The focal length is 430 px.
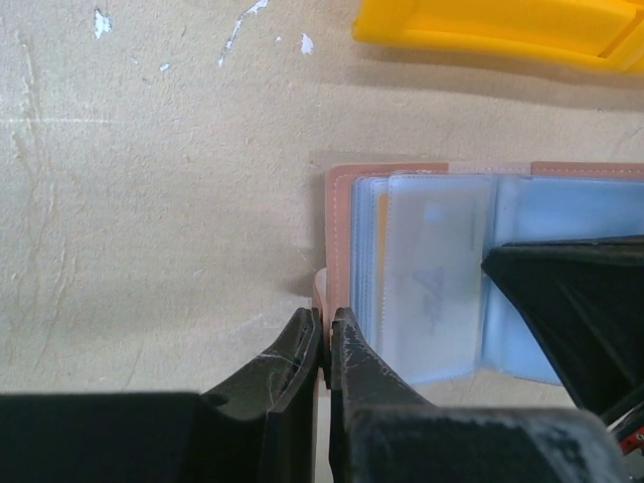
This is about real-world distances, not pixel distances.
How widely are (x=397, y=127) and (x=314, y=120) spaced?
0.037 metres

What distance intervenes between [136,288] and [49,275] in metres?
0.029

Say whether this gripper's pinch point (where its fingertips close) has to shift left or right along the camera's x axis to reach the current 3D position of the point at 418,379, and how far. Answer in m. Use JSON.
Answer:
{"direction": "right", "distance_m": 0.044}

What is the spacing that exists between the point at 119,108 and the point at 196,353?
0.327 ft

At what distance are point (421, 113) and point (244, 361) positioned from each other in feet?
0.436

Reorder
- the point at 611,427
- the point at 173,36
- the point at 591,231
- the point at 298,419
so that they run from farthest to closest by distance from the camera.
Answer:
the point at 591,231
the point at 173,36
the point at 611,427
the point at 298,419

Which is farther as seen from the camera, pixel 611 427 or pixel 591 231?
pixel 591 231

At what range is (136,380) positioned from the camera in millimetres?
180

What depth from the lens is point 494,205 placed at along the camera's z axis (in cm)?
19.0

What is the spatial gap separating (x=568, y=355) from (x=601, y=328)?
19 mm

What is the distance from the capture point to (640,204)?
0.168m

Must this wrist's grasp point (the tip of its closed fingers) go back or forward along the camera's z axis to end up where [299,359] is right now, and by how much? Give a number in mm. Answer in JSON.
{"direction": "back", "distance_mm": 52}

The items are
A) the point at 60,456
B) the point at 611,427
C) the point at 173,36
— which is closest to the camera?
the point at 60,456

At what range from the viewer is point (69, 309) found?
0.168m

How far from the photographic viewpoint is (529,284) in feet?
0.565

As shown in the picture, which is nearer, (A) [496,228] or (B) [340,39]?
(B) [340,39]

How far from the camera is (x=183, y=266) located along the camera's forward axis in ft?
0.574

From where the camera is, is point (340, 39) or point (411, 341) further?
point (411, 341)

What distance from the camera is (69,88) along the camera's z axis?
153 millimetres

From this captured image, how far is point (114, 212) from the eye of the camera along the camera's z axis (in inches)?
6.48

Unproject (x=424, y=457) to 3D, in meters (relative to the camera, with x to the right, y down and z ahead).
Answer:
(0.007, 0.015, 0.030)

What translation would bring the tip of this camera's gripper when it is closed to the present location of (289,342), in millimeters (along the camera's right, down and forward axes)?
(-10, -1, -41)

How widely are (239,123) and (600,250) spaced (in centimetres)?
14.1

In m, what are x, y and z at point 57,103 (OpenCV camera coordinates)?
(-0.090, -0.047, 0.153)

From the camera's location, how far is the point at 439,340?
199 mm

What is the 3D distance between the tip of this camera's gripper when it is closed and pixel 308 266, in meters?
0.044

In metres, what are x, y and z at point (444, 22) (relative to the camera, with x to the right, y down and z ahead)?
(0.042, -0.075, 0.145)
